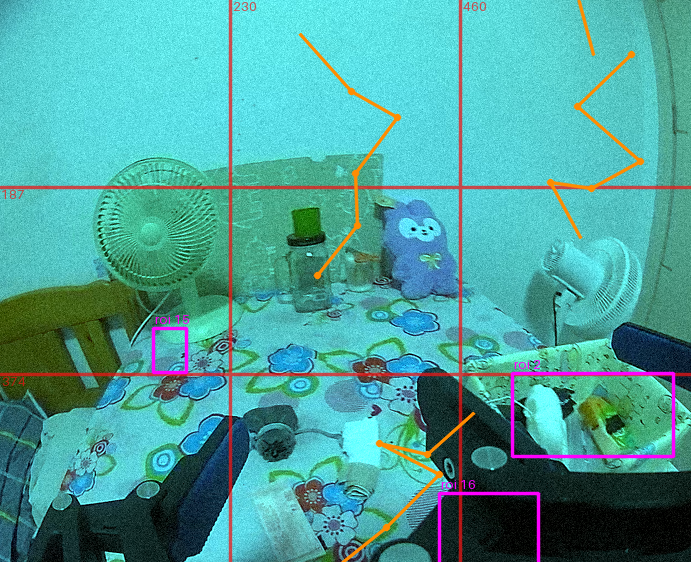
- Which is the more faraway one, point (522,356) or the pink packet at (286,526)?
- Between point (522,356) and the pink packet at (286,526), the more distant from the lens is point (522,356).
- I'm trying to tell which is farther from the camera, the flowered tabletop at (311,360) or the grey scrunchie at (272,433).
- Between the flowered tabletop at (311,360) and the grey scrunchie at (272,433), the greater distance from the camera belongs to the flowered tabletop.
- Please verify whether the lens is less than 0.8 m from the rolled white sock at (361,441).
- yes
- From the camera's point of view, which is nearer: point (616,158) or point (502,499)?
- Of the two, point (616,158) and point (502,499), the one nearest the camera is point (502,499).
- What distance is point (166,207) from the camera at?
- The camera's distance to point (166,207) comes out to 0.442 m.
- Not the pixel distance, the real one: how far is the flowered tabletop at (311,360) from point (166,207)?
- Between the flowered tabletop at (311,360) and point (166,207), the distance is 0.312 m.
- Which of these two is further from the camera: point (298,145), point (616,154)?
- Between point (616,154) and point (298,145), the one that lies farther from the camera is point (616,154).
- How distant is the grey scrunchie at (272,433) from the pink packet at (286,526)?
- The 3D distance between the pink packet at (286,526) and the grey scrunchie at (272,433) comes to 0.095 m.
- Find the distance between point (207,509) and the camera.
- The range from the camera to point (207,509) is 0.072 m.
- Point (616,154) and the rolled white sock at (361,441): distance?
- As the crow flies, point (616,154) to the rolled white sock at (361,441) is 1.142 m.
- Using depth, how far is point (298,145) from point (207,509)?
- From point (298,145) to point (207,509) it is 0.686 m.
